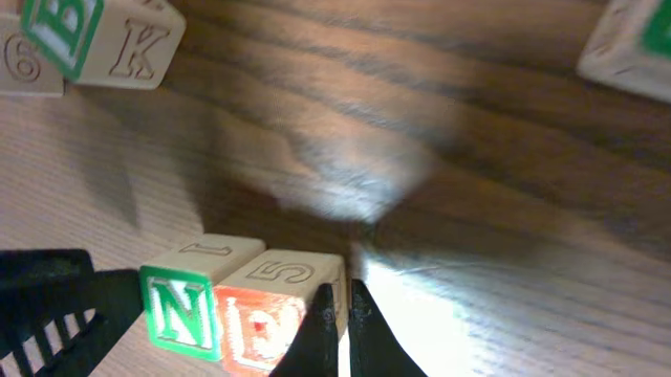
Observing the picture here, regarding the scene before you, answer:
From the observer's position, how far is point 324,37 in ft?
0.34

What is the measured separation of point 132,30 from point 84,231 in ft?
0.36

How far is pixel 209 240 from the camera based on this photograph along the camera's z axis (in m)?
0.13

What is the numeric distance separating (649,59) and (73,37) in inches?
5.46

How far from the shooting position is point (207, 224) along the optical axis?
135mm

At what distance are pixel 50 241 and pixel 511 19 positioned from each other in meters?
0.22

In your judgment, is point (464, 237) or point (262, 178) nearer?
point (464, 237)

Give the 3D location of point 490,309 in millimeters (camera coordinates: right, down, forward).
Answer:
(47, 37, 101)

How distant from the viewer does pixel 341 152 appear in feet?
0.36

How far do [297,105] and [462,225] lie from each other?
0.209 feet

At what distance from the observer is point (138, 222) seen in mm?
149

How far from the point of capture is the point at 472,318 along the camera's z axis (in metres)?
0.10

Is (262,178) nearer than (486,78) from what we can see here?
No

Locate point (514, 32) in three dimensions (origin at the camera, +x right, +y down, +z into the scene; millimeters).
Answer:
(46, -39, 86)

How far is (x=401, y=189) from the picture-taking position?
104mm

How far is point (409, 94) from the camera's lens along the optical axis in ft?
0.32

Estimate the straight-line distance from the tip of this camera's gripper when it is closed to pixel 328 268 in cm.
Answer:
1.4

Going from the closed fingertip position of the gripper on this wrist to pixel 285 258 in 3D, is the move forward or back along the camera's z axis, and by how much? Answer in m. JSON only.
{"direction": "forward", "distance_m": 0.020}

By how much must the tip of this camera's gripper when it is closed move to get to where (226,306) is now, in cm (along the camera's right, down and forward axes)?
(-3.0, 0.0, 0.3)

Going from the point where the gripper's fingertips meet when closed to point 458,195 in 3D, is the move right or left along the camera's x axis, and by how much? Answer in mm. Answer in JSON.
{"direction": "right", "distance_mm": 37}

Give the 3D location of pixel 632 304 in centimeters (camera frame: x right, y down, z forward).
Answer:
(7.8, 3.1, 8.8)

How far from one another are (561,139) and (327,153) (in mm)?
65

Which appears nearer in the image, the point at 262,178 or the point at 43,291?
the point at 43,291

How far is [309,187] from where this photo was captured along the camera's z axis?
0.12 metres

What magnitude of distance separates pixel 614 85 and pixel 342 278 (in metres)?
0.09
